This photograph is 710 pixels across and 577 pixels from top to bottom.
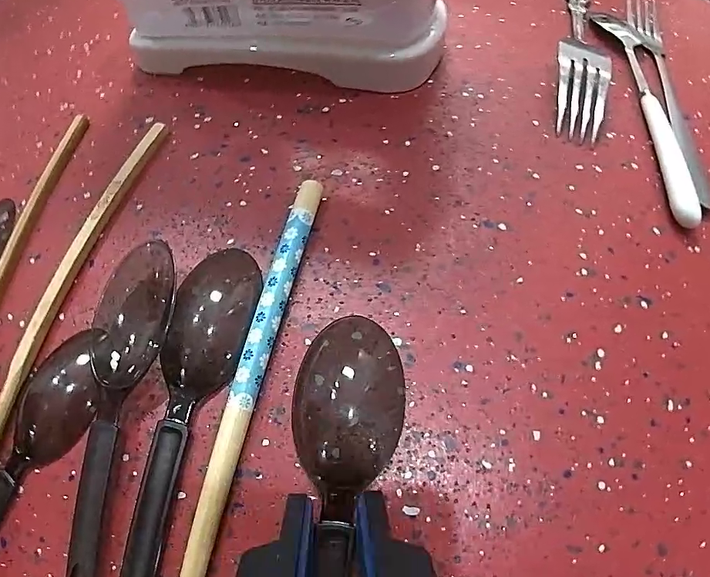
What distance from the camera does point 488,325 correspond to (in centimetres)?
14.7

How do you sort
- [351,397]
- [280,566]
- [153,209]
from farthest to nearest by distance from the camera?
[153,209], [351,397], [280,566]

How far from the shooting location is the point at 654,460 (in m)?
0.12

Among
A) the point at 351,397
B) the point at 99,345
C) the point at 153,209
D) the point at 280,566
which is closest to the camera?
the point at 280,566

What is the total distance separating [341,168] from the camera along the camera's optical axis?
0.18 m

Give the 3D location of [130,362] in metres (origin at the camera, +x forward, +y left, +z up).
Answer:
(0.134, 0.069, -0.021)

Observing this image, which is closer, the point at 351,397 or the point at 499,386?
the point at 351,397

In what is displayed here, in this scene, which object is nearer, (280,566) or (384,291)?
(280,566)

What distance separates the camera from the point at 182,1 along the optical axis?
17.4cm

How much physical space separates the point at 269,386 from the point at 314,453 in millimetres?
31

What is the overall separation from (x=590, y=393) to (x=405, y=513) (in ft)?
0.23

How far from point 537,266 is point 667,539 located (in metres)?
0.10

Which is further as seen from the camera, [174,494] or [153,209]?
[153,209]

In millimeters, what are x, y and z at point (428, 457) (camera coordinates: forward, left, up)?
(128, -21, -47)

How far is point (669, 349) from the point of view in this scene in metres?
0.14

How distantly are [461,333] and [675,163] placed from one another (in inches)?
5.25

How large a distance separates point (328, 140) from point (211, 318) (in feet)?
0.29

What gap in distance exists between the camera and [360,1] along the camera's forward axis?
163 millimetres

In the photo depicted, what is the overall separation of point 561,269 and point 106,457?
0.16 metres

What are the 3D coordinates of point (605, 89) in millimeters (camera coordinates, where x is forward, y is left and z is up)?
(185, -115, 98)

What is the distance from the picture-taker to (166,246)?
15.9 cm

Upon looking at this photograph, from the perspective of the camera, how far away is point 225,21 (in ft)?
0.60

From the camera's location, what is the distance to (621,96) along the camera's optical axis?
8.16 inches
